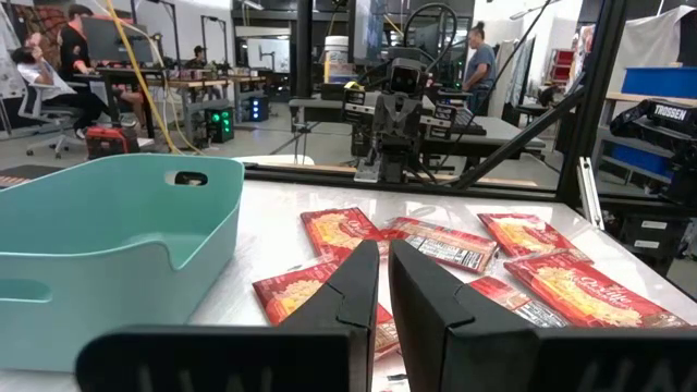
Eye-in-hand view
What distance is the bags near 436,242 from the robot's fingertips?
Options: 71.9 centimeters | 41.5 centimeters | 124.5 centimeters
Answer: 41.5 centimeters
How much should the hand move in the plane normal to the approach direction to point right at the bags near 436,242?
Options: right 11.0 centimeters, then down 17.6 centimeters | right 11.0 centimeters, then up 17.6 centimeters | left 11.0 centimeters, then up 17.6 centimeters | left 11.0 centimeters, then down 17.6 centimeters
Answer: right 11.0 centimeters, then down 17.6 centimeters
